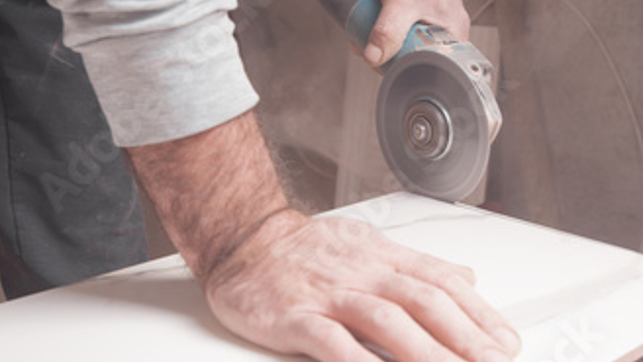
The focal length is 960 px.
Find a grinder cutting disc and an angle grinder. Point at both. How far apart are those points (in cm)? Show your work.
Grinder cutting disc: at (436, 126), depth: about 73.9 cm
Angle grinder: at (414, 79), depth: about 75.3 cm
Gap across the image: about 4.1 cm
Depth gap = 75.3 - 73.9 = 1.4 cm
Distance = sqrt(gap across the image^2 + depth gap^2) = sqrt(4.1^2 + 1.4^2) = 4.3 cm
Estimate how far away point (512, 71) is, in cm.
139.0
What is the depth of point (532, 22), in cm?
139.9
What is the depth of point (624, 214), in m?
1.37
